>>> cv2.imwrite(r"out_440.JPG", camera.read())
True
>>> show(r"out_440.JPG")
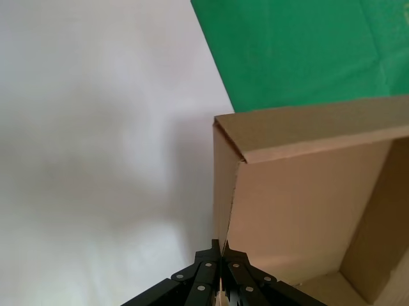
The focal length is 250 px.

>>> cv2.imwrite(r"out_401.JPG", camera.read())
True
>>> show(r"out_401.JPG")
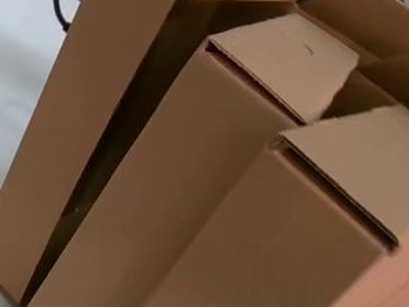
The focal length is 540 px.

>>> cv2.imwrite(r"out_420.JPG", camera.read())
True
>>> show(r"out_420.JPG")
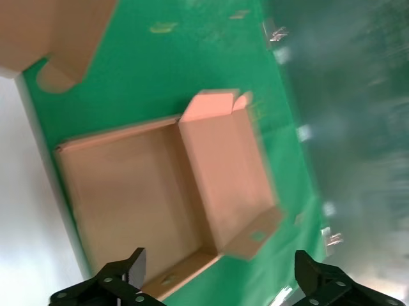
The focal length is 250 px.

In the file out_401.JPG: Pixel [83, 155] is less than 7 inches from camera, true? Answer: no
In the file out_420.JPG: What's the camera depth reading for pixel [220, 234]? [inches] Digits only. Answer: 16.2
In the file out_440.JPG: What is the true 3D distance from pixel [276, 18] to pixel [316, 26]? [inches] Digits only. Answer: 2.7
